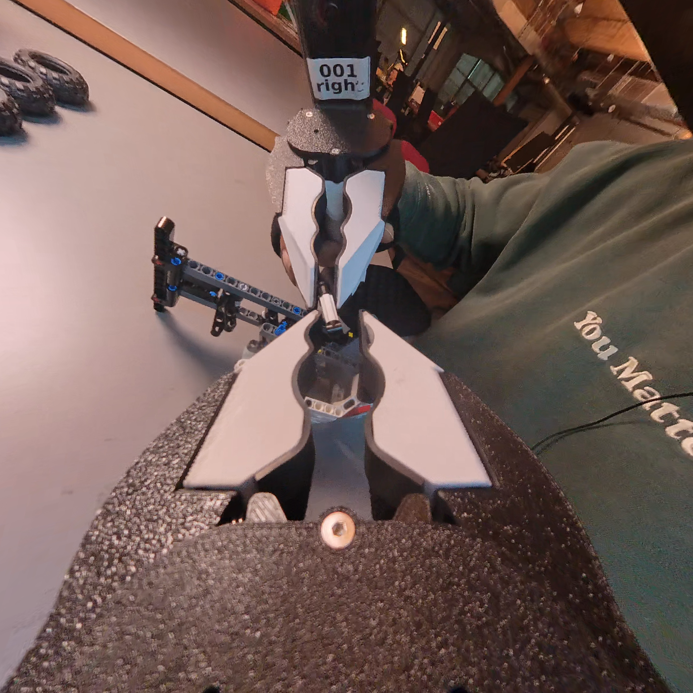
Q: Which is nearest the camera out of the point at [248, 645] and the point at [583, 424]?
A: point at [248, 645]
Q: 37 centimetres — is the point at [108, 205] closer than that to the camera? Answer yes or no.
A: yes
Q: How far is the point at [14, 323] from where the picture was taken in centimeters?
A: 17.5
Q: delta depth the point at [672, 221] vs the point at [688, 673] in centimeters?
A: 9.2
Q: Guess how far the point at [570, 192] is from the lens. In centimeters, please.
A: 30.3
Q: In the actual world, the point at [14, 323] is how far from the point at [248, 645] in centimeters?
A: 23.6
